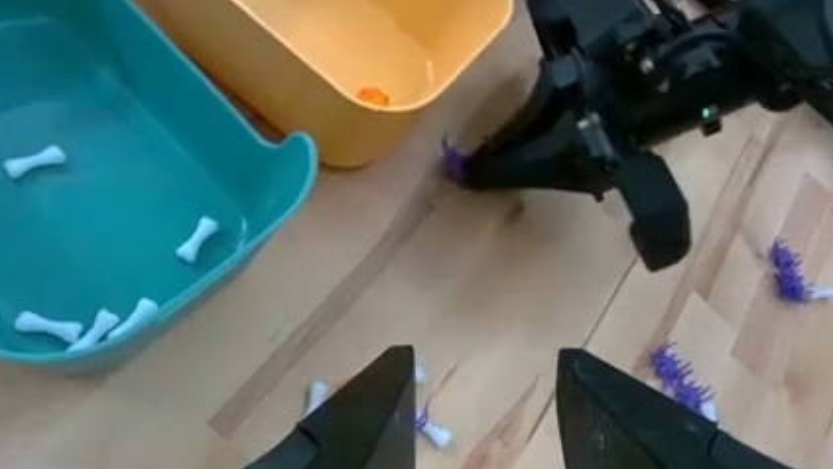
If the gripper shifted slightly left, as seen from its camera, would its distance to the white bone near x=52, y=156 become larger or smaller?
smaller
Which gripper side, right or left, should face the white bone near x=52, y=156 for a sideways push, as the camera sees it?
left
